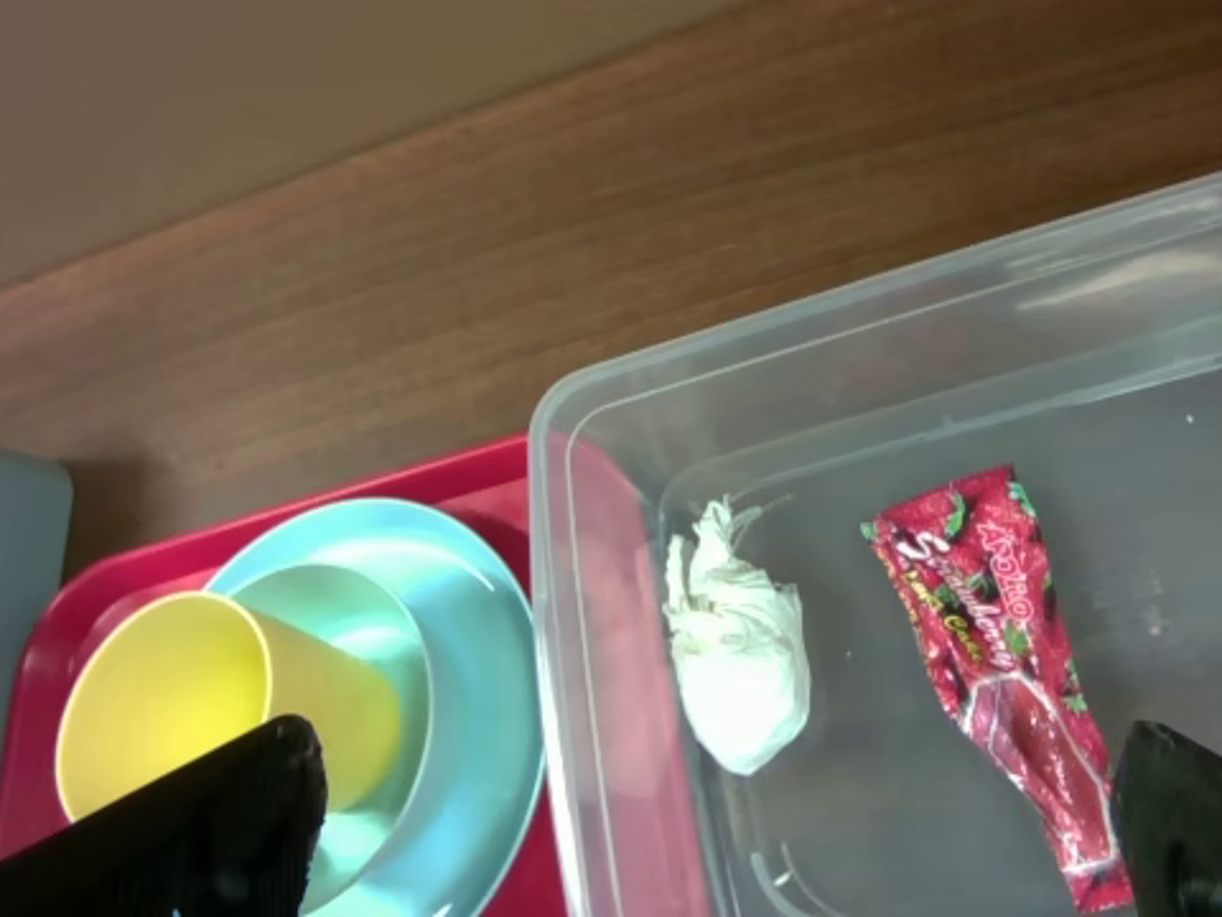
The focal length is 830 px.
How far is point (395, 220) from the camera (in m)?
0.43
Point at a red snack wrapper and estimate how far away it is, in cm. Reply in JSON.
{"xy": [961, 548], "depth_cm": 28.3}
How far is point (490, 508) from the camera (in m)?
0.35
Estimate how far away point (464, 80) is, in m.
0.43
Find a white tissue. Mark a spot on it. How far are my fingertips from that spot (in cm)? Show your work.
Where the fingertips would meet: at (716, 759), depth ≈ 9.5 cm
White tissue: at (729, 610), depth ≈ 27.5 cm
Ahead = object depth - fingertip depth = 27.5 - 9.5 = 18.0 cm
Right of the fingertips ≈ 0.4 cm
Down from the fingertips ≈ 1.6 cm
Distance = √(ahead² + right² + down²) = √(18.0² + 0.4² + 1.6²) = 18.1 cm
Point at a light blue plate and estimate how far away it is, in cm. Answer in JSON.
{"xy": [434, 874], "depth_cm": 29.3}
